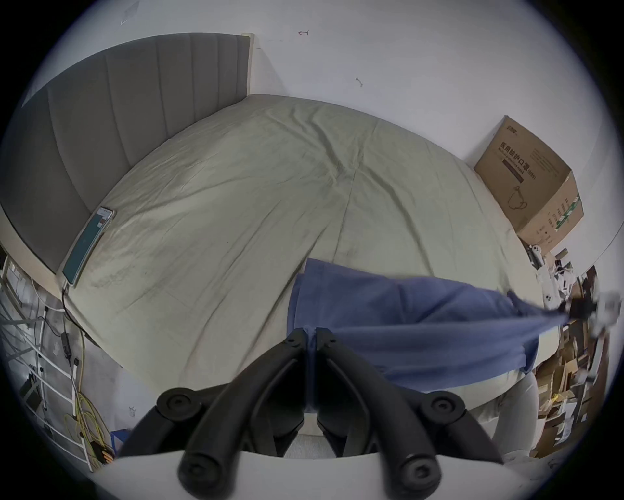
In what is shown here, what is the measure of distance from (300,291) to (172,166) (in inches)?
15.05

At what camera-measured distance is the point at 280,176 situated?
32.0 cm

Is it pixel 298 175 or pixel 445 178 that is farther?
pixel 445 178

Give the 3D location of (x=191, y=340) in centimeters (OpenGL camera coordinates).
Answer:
(-12.7, -9.4, -15.3)

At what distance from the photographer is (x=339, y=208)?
11.75 inches

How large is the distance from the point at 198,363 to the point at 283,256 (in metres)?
0.161

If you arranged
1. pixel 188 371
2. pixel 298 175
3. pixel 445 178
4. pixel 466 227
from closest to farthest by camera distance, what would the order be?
pixel 188 371
pixel 298 175
pixel 466 227
pixel 445 178

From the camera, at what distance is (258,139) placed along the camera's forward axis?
1.305 ft

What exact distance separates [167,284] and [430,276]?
1.194 feet

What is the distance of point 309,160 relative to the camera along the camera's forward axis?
1.211 feet

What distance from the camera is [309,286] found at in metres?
0.209

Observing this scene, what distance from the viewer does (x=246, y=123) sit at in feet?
1.510

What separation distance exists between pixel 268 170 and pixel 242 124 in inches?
11.48

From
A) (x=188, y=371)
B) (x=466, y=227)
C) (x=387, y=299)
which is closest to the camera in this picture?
(x=188, y=371)

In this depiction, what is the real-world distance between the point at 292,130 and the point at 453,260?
0.523 m

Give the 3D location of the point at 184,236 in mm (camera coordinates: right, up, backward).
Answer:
(-179, 20, -218)

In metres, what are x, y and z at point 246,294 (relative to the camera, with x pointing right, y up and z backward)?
(-0.073, -0.049, -0.194)

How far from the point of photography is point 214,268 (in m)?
0.203

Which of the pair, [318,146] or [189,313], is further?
[318,146]

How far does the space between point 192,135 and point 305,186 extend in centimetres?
40.6

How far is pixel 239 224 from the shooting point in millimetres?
246

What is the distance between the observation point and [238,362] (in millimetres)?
153
